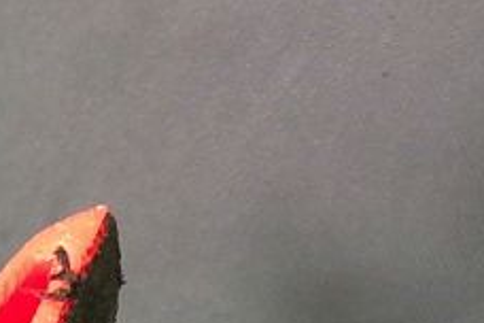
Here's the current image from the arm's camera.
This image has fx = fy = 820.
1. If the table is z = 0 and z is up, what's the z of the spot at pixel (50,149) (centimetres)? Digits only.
0.0
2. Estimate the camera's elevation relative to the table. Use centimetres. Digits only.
16.2
